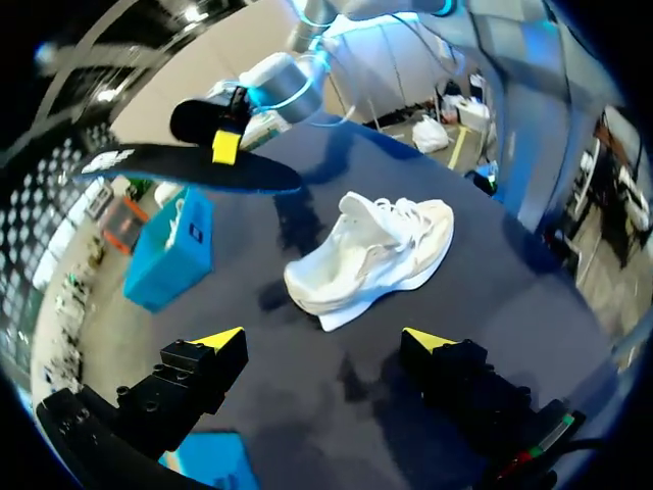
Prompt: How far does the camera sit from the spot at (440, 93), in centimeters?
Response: 179.6

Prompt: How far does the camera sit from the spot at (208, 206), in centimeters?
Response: 71.4

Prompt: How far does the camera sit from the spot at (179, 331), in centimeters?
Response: 44.4

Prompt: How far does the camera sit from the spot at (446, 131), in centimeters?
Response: 172.4

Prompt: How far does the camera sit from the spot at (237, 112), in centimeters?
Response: 21.6

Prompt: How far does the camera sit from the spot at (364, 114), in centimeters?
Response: 203.3

